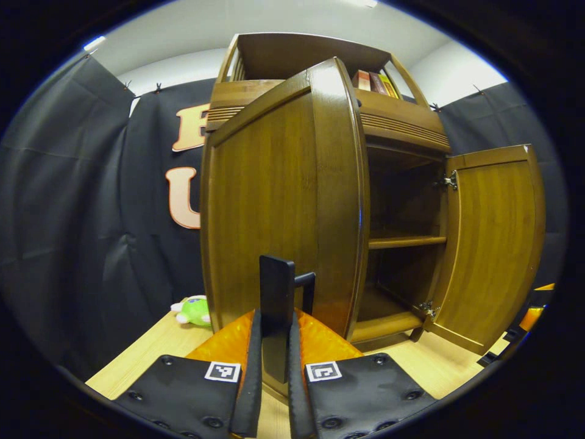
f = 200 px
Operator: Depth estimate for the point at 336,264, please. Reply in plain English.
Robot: The depth of the point at 336,264 is 5.7 inches.
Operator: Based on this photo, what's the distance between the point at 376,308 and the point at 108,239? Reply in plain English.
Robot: The 3D distance between the point at 376,308 and the point at 108,239 comes to 44.6 inches.
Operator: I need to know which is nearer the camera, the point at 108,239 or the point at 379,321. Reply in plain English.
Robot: Out of the point at 108,239 and the point at 379,321, closest to the camera is the point at 379,321.
